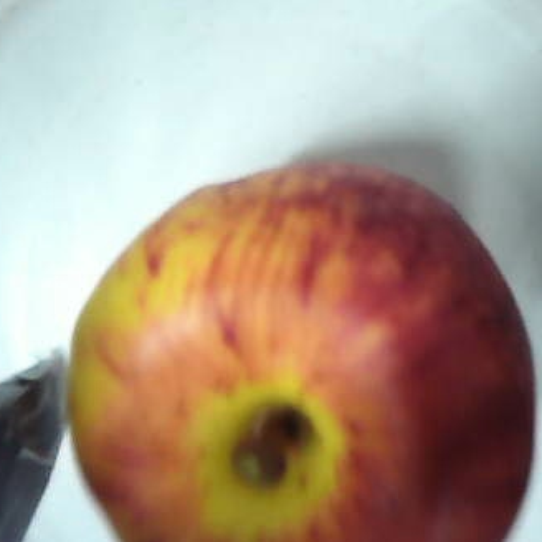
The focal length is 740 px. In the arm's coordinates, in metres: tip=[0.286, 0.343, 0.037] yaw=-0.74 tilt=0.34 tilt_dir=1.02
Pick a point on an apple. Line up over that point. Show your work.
Apple: at (301, 466)
Where the gripper would land: (331, 376)
Error right in the picture ≈ -0.002 m
Error up in the picture ≈ -0.003 m
Picture right, in the arm's axes = (cos(yaw), sin(yaw)) = (cos(-0.74), sin(-0.74)) = (0.738, -0.674)
Picture up, in the arm's axes = (-sin(yaw), cos(yaw)) = (0.674, 0.738)
Move = error right × picture right + error up × picture up = -0.002 × (0.738, -0.674) + (-0.003) × (0.674, 0.738) = (-0.003, -0.001) m
New position = tip + move = (0.286, 0.343) + (-0.003, -0.001) = (0.283, 0.342) m
Distance to move = √((-0.003)² + (-0.001)²) = 0.003 m
Lined up before moving (within 0.02 m)? 0.003 < 0.02, so yes
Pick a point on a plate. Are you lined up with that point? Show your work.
Plate: at (38, 86)
Where the gripper would land: (331, 376)
Error right in the picture ≈ -0.065 m
Error up in the picture ≈ 0.055 m
Picture right, in the arm's axes = (cos(yaw), sin(yaw)) = (cos(-0.74), sin(-0.74)) = (0.738, -0.674)
Picture up, in the arm's axes = (-sin(yaw), cos(yaw)) = (0.674, 0.738)
Move = error right × picture right + error up × picture up = -0.065 × (0.738, -0.674) + 0.055 × (0.674, 0.738) = (-0.011, 0.084) m
New position = tip + move = (0.286, 0.343) + (-0.011, 0.084) = (0.275, 0.427) m
Distance to move = √((-0.011)² + 0.084²) = 0.085 m
Lined up (within 0.02 m)? 0.085 ≥ 0.02, so no
